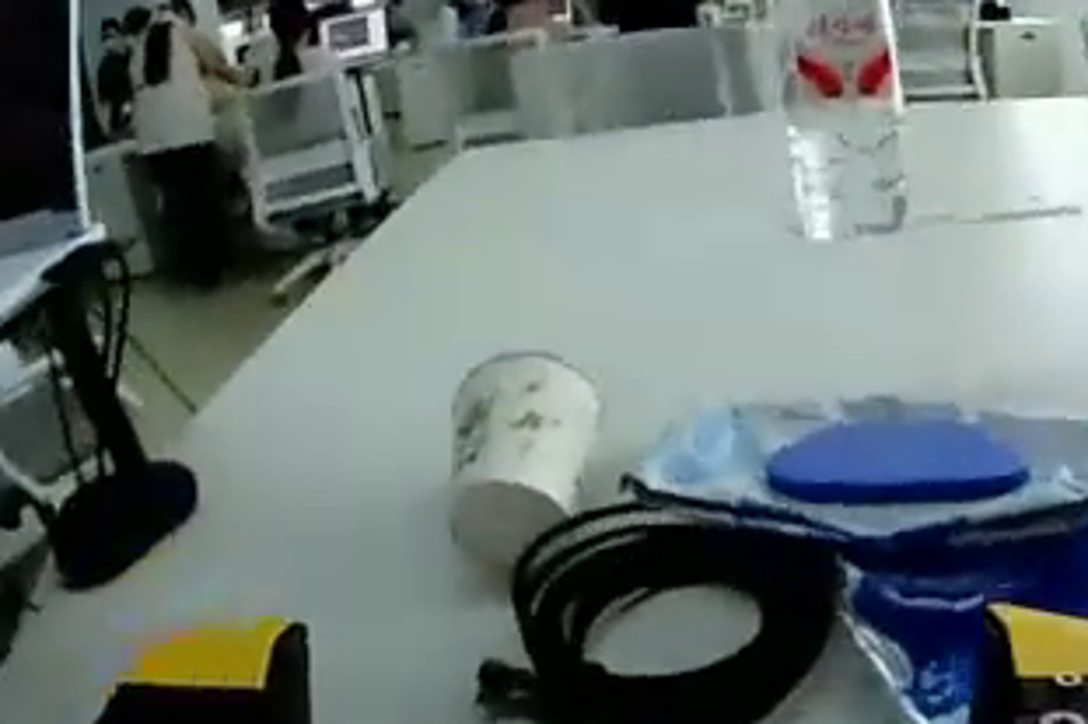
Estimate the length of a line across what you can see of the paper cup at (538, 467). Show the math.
Physical span ≈ 5.5 cm
Edge pixels: (453, 464), (586, 470)
Span in pixels = √((586 - 453)² + (470 - 464)²) = 133 px
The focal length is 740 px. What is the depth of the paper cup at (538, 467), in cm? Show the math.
Depth = focal length · physical span / span in pixels = 740 · 5.5 / 133 = 30.6 cm
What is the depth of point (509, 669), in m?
0.23
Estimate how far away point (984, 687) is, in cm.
8.7
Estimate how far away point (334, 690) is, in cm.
23.8
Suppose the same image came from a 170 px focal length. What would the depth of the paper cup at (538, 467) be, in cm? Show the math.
Depth = focal length · physical span / span in pixels = 170 · 5.5 / 133 = 7.0 cm
